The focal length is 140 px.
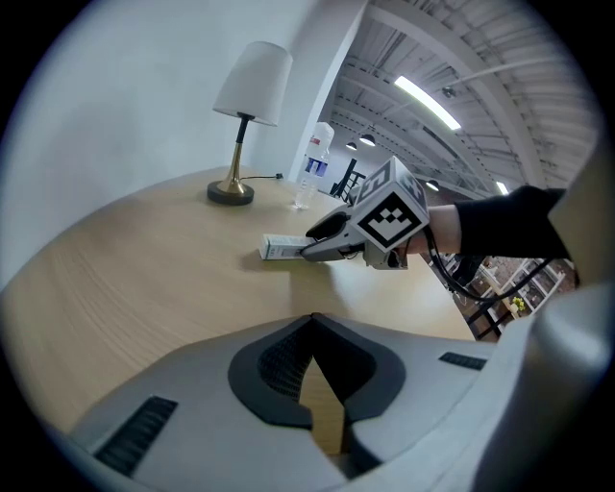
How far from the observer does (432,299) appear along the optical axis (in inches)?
12.62

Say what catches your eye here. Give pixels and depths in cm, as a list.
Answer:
- box [279,249]: 23.1 cm

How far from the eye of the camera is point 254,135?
0.722m

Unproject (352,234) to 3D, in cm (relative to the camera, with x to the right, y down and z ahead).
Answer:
(5.8, -1.2, 19.1)

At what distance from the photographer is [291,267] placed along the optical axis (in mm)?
239

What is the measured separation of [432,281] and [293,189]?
66.5 cm

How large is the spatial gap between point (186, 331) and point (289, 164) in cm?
109.0

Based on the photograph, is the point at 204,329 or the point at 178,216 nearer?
the point at 204,329

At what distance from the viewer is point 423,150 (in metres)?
3.372

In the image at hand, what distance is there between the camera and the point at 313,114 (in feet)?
2.924

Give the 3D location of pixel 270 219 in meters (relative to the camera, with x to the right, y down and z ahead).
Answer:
(-0.096, -0.059, 0.342)

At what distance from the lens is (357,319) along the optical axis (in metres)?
0.198

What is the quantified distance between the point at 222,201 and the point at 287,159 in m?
0.811

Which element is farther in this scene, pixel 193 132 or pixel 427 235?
pixel 193 132

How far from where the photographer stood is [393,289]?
29.2 centimetres

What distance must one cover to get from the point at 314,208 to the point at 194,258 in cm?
42.3

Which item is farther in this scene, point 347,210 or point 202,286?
point 347,210

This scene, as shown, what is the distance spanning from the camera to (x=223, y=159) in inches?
22.28
